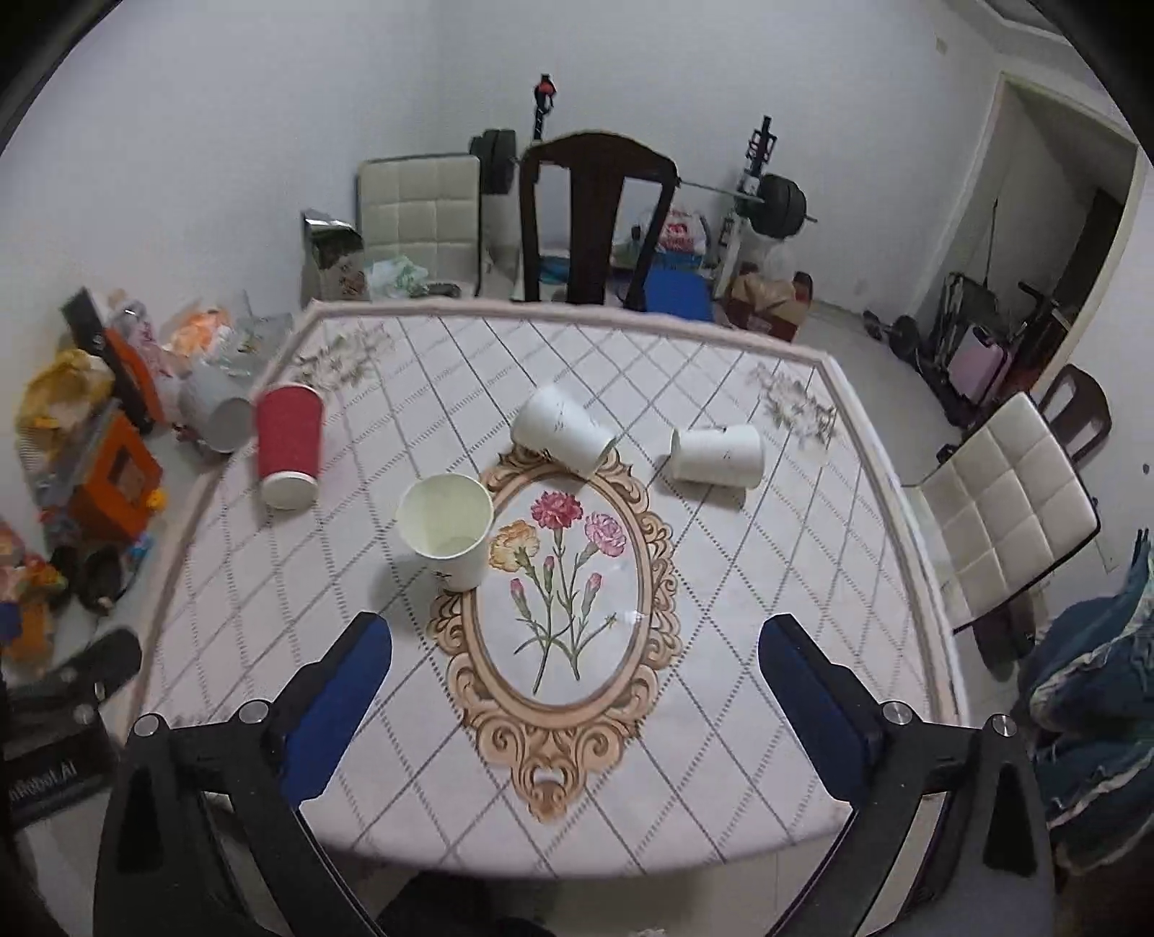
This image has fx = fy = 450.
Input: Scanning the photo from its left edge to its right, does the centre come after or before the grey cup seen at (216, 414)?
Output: After.
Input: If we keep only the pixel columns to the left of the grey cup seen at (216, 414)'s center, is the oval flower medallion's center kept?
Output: No.
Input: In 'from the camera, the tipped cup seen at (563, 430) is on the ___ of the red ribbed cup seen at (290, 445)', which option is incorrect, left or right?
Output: Left.
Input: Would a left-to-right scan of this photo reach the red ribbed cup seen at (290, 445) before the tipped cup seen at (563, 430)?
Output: Yes.
